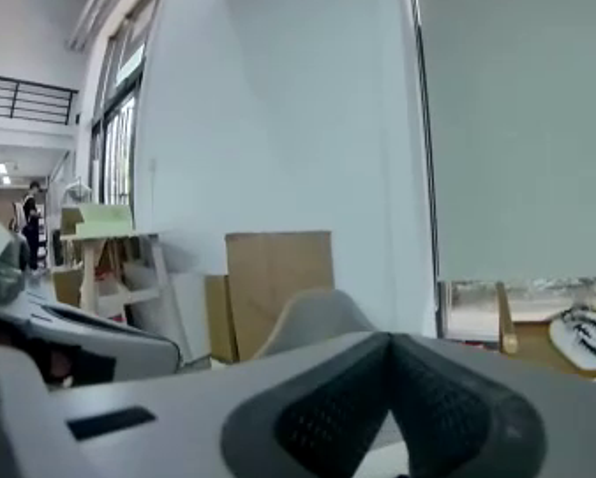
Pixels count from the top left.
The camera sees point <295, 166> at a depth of one hundred twenty centimetres.
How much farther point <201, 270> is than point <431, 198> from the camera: seventy-seven centimetres.
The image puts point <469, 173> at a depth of eighty-nine centimetres.
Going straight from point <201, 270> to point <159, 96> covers one hundred fifty-one centimetres.
